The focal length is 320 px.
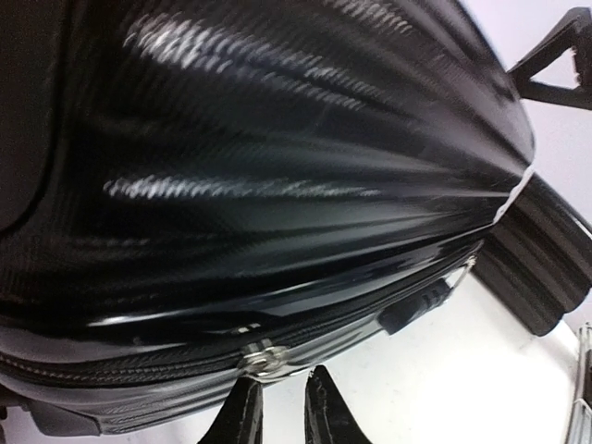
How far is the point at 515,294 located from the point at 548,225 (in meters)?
0.12

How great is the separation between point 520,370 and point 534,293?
0.13 metres

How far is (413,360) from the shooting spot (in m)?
0.26

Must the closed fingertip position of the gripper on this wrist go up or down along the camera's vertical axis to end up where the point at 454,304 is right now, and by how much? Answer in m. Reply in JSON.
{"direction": "down", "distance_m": 0.058}

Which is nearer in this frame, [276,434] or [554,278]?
[276,434]

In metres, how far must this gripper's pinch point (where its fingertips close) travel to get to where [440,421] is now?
0.21

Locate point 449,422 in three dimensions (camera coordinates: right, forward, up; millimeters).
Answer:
(139, 209, -177)

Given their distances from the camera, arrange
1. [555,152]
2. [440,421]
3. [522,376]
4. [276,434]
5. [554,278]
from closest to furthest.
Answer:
1. [276,434]
2. [440,421]
3. [522,376]
4. [554,278]
5. [555,152]

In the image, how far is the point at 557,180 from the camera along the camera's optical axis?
20.07 inches

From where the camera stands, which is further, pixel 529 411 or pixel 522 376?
pixel 522 376

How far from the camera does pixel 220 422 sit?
0.06 metres

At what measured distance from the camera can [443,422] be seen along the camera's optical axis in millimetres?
208

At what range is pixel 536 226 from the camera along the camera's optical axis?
0.35m

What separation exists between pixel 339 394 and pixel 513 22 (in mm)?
867

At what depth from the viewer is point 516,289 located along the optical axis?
1.259 ft

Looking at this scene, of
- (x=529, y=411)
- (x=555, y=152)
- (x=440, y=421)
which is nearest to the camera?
(x=440, y=421)

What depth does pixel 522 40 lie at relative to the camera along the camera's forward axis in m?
0.52

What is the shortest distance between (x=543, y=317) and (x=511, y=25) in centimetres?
65.9

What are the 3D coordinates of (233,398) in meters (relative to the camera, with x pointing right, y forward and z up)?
(-0.014, 0.072, -0.047)

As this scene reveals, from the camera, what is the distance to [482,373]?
271 millimetres

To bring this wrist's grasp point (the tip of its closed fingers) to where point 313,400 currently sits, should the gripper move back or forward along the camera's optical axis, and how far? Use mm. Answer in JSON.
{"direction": "back", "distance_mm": 19}

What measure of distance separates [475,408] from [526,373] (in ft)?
0.48

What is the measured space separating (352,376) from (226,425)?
0.617ft

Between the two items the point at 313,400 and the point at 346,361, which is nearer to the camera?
the point at 313,400

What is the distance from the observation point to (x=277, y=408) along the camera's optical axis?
180 mm

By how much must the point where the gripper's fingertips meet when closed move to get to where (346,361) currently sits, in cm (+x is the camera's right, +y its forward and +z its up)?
(4.7, 13.7, -6.1)

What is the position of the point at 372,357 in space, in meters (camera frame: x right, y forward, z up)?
(0.071, 0.243, -0.118)
